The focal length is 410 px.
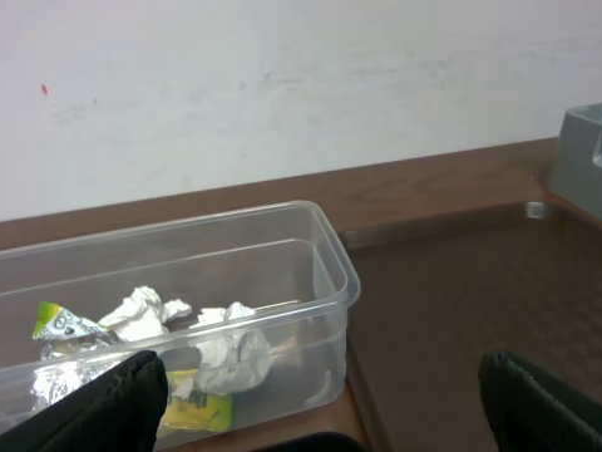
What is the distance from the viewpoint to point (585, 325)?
31.1 cm

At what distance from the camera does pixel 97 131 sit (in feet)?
1.834

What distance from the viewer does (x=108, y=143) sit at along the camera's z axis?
0.569m

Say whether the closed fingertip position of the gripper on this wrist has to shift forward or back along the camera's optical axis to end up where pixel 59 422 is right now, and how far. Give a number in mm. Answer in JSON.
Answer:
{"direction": "back", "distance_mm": 31}

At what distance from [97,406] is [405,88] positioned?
1.993ft

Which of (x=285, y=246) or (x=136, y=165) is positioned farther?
(x=136, y=165)

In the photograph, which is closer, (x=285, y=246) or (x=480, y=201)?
(x=285, y=246)

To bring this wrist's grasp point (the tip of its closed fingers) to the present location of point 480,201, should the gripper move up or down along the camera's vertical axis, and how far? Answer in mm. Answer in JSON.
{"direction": "up", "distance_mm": 65}

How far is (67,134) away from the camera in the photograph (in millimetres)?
556

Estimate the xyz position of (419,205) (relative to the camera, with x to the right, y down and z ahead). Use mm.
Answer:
(152, -27, 517)

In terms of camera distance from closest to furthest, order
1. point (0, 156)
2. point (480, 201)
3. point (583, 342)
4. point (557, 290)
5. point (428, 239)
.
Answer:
point (583, 342) < point (557, 290) < point (428, 239) < point (480, 201) < point (0, 156)

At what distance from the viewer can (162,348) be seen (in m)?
0.217

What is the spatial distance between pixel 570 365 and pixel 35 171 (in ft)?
2.136

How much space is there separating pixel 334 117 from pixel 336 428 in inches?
17.63

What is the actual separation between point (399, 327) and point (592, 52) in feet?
1.956

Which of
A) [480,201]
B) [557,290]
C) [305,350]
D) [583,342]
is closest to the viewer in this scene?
[305,350]

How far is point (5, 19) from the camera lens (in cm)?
48.7

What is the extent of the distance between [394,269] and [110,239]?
0.256m

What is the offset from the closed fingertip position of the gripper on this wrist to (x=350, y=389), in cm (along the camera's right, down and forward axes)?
(3.2, 8.2, 19.2)

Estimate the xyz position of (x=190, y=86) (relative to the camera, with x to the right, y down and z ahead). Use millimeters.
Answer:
(-147, -187, 550)

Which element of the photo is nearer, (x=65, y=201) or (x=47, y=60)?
(x=47, y=60)

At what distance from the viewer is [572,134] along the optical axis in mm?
462

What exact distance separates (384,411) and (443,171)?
42.0cm

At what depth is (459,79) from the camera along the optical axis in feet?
1.987

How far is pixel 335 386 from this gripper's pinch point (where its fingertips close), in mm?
192

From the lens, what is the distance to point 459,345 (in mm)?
309

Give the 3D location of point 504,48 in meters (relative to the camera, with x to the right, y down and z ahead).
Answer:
(0.306, -0.267, 0.594)
